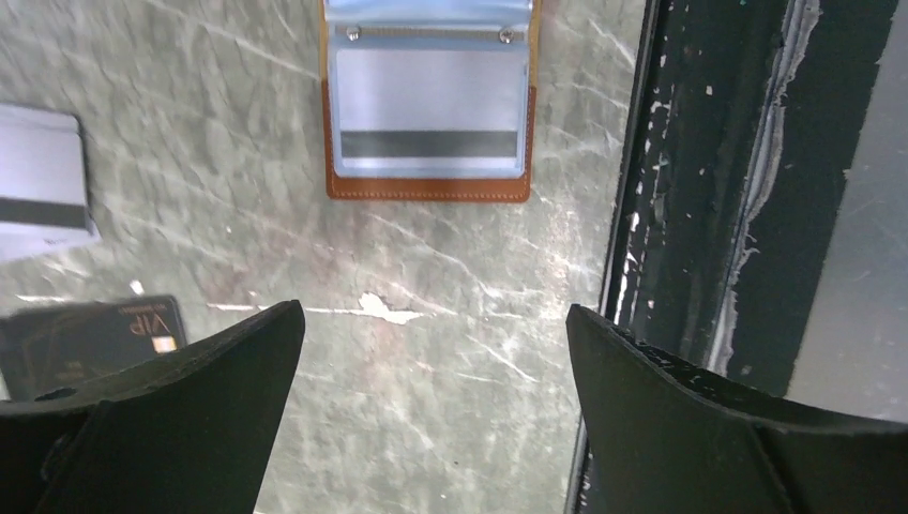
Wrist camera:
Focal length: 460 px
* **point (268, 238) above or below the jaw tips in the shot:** Above
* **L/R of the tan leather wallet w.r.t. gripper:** Left
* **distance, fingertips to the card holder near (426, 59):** 129 mm
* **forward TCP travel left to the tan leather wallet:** 95 mm
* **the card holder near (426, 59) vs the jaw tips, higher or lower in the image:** Higher
